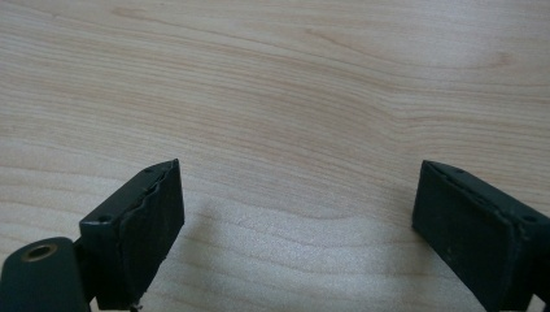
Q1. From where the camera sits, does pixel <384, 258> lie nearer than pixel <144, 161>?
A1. yes

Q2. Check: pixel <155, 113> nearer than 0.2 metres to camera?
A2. yes

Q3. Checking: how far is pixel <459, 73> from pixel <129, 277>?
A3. Measured in 3D, the distance from pixel <459, 73> to pixel <129, 277> is 0.153 metres.

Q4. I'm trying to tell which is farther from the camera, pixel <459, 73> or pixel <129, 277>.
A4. Measured from the camera, the farther of pixel <459, 73> and pixel <129, 277> is pixel <459, 73>.

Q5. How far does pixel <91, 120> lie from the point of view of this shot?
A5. The distance between the lens and pixel <91, 120> is 0.131 metres.

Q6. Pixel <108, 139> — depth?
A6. The camera sees pixel <108, 139> at a depth of 0.126 metres.

